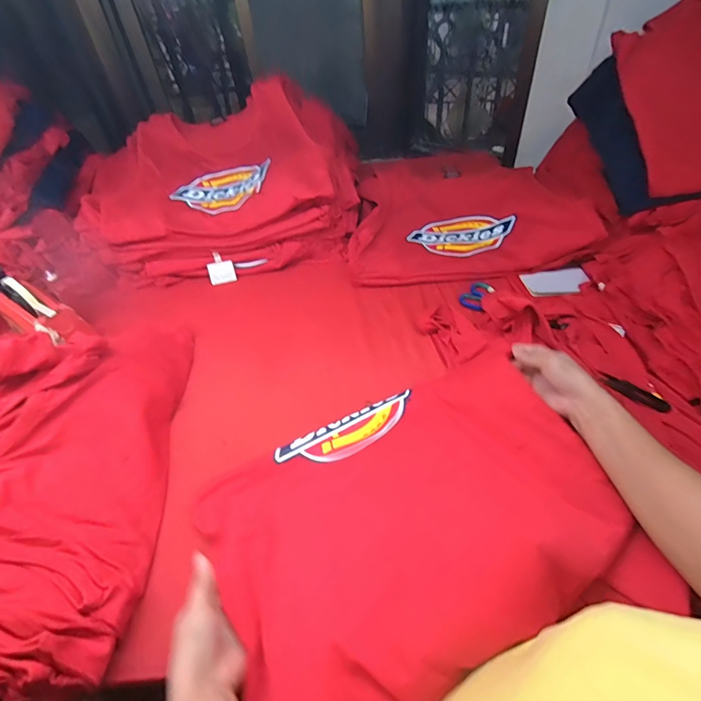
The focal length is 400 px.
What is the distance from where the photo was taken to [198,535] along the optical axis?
0.499 metres

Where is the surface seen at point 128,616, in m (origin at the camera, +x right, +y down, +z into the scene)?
(-0.248, 0.297, 0.448)

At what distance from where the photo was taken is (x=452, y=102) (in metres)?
1.458

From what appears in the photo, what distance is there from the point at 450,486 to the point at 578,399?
0.187m

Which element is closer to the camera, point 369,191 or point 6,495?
point 6,495

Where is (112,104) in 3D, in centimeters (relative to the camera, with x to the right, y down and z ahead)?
(-80.5, -83.1, 135.4)

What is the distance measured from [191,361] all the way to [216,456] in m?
0.214

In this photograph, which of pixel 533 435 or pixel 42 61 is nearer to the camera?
pixel 533 435

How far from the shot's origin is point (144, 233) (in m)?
0.817

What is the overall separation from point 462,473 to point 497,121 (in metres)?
1.248

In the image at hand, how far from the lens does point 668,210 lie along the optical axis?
0.675 metres

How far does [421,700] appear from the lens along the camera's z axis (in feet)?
1.117

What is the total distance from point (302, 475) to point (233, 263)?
0.532 meters

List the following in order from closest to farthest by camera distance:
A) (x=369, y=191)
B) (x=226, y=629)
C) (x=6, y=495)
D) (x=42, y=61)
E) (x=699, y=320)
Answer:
(x=226, y=629), (x=6, y=495), (x=699, y=320), (x=369, y=191), (x=42, y=61)

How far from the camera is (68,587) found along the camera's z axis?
0.440 meters

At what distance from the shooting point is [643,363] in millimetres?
606

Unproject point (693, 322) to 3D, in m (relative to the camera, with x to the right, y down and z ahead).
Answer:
(0.504, -0.042, 0.588)

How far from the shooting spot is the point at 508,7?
115.4 cm

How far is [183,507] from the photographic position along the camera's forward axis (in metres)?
0.535

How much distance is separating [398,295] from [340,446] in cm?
33.8

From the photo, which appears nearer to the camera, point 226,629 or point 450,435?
point 226,629

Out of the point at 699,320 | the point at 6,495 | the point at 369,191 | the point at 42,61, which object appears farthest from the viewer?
the point at 42,61

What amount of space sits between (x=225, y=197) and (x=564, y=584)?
0.888m
